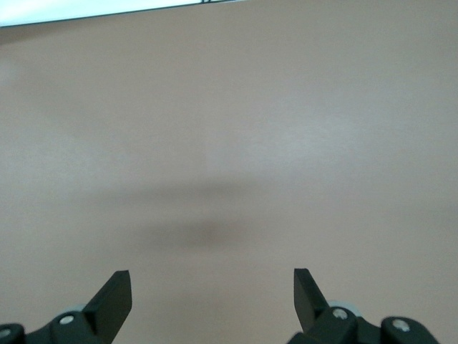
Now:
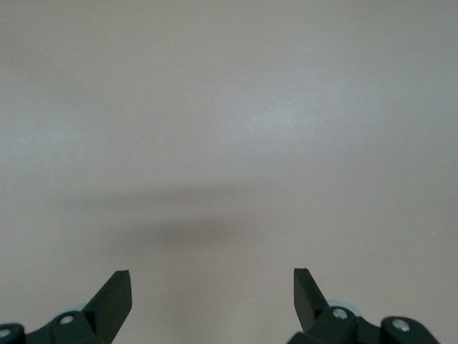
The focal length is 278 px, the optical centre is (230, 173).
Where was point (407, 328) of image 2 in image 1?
on the gripper
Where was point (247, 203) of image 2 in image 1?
[317, 277]
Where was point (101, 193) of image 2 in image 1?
[146, 260]
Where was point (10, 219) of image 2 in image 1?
[43, 287]
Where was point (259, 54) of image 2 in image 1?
[333, 102]
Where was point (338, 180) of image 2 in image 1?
[431, 252]
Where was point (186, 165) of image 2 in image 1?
[244, 230]
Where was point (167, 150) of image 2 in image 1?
[222, 213]
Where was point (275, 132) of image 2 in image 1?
[352, 194]
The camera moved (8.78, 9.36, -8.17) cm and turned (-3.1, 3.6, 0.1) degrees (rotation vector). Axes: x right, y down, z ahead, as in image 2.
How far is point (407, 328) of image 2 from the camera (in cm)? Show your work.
Same point in image 1: it moves with the camera, so can't triangulate
Depth ≈ 9.3 cm
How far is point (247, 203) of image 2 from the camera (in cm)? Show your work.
Same point in image 1: (317, 277)
Lens distortion: small
Without the rotation = (317, 277) rotated by (3.1, -3.6, -0.1) degrees = (297, 258)
Parallax in y = 258 - 203 = 55 px
Pixels from centre = 258 - 173 = 85 px
Depth = (focal length · move down - pixels from centre · move ahead) / parallax = (278 · 9.36 - 85 · (-8.17)) / 55 = (2602.08 - (-694.45)) / 55 = 3296.53 / 55 = 59.9 cm
